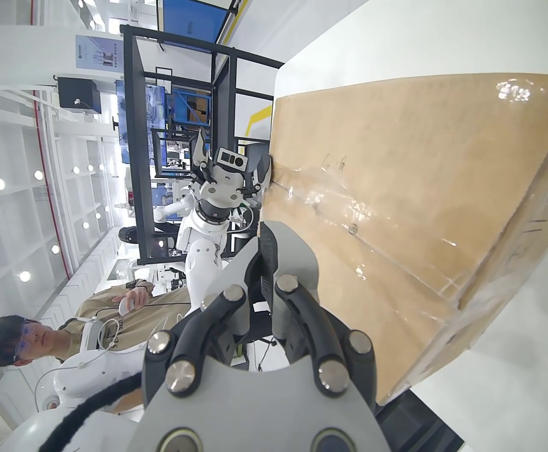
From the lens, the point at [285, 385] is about 5.5 cm away.
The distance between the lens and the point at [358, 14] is 33.9 cm.
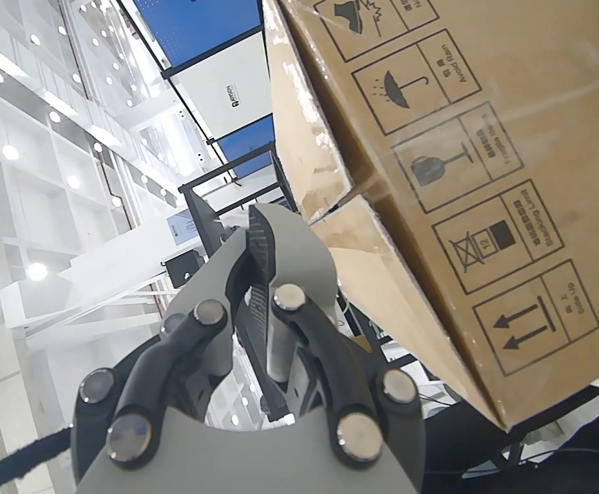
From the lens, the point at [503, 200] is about 13.8 cm away.
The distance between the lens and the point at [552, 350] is 14.1 cm.
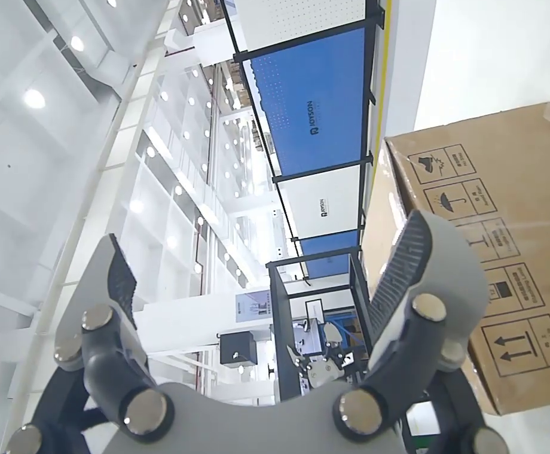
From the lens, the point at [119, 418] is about 6.1 cm away.
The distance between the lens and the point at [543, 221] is 21.9 cm.
